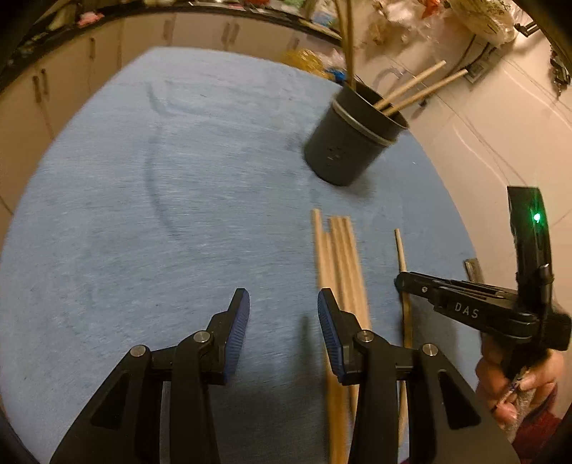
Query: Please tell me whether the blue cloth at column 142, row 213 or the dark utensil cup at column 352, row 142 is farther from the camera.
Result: Farther: the dark utensil cup
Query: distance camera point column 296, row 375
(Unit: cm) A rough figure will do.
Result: 13 cm, roughly.
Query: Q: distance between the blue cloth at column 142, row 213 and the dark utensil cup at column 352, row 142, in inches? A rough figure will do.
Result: Best guess: 7 in.
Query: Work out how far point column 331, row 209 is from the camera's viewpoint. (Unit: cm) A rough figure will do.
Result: It's roughly 21 cm from the lens.
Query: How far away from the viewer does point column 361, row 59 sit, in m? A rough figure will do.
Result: Estimated at 0.84 m.
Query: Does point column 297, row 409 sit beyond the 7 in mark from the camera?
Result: Nope
